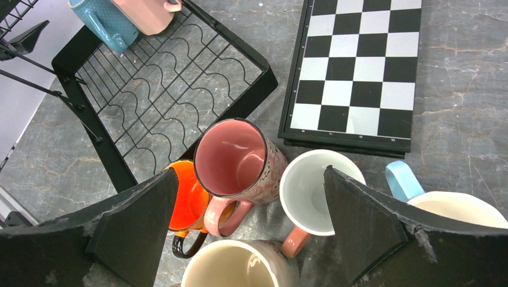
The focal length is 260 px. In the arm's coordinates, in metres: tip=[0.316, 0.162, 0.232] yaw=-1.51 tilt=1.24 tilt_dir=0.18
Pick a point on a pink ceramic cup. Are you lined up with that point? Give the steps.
Pink ceramic cup: pixel (240, 162)
Where the gripper would land if lowered straight down: (294, 199)
Gap right in the image ≈ -0.082 m
Gap up in the image ≈ 0.060 m
Image right, in the arm's axes = (cos(yaw), sin(yaw)) = (cos(-1.51), sin(-1.51)) = (0.061, -0.998)
Image up, in the arm's axes = (-sin(yaw), cos(yaw)) = (0.998, 0.061)
Move = gap right × image right + gap up × image up = -0.082 × (0.061, -0.998) + 0.060 × (0.998, 0.061) = (0.055, 0.085) m
Goal = tip + move = (0.316, 0.162) + (0.055, 0.085) = (0.371, 0.247) m
Length of the move = √(0.055² + 0.085²) = 0.101 m
Lined up (within 0.02 m)? 0.101 ≥ 0.02, so no
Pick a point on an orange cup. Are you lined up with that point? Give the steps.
Orange cup: pixel (193, 195)
Where the gripper would land if lowered straight down: (294, 199)
Gap right in the image ≈ -0.157 m
Gap up in the image ≈ 0.019 m
Image right, in the arm's axes = (cos(yaw), sin(yaw)) = (cos(-1.51), sin(-1.51)) = (0.061, -0.998)
Image up, in the arm's axes = (-sin(yaw), cos(yaw)) = (0.998, 0.061)
Move = gap right × image right + gap up × image up = -0.157 × (0.061, -0.998) + 0.019 × (0.998, 0.061) = (0.009, 0.158) m
Goal = tip + move = (0.316, 0.162) + (0.009, 0.158) = (0.325, 0.320) m
Length of the move = √(0.009² + 0.158²) = 0.158 m
Lined up (within 0.02 m)? 0.158 ≥ 0.02, so no
